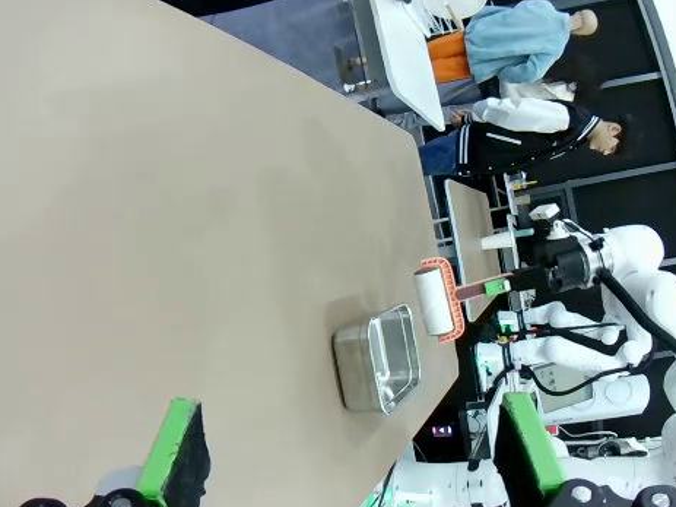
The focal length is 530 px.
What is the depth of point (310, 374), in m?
0.594
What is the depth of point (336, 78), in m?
3.437
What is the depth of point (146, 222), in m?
0.397
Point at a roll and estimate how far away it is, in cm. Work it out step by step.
Location: (428, 279)
Edges: (426, 267), (442, 333)
Size in the image = √((442 − 426)² + (333 − 267)²) = 68 px
Actual size ≈ 10.5 cm
Depth = focal length × actual size / size in the image = 530 × 10.5 / 68 = 81.8 cm
